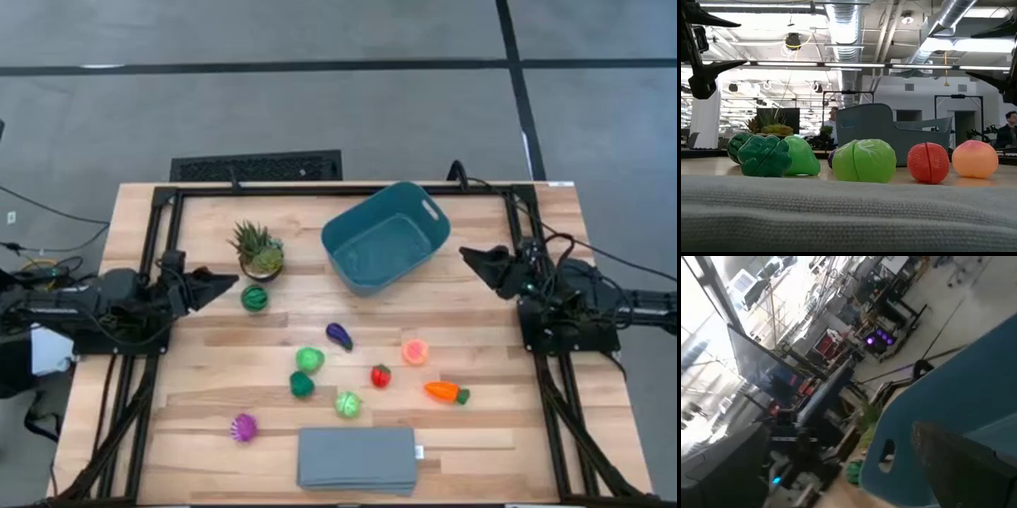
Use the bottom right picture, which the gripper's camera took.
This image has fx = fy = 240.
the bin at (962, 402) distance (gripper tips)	12.4 inches.
